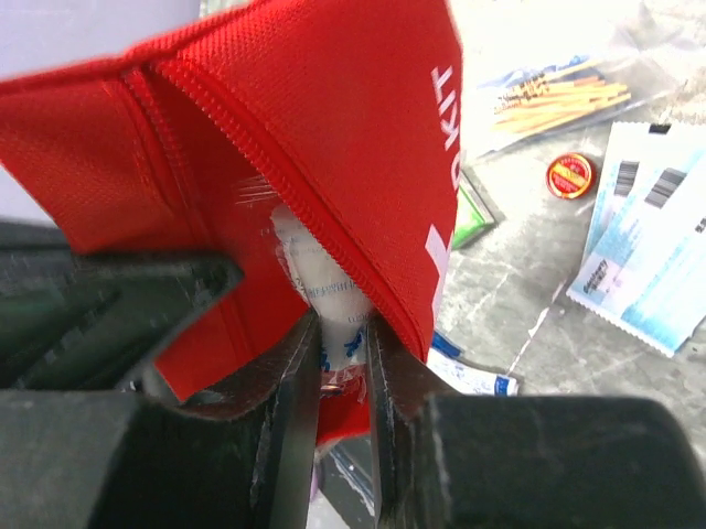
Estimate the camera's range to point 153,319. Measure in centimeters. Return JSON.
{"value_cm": 13.3}

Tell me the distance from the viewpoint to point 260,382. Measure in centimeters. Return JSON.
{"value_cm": 8.2}

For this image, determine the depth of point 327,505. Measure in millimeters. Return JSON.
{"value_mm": 453}

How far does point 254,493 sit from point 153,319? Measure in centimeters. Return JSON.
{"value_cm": 8.5}

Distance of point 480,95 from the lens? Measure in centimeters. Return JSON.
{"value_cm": 27.9}

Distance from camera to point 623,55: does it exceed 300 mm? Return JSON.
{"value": false}

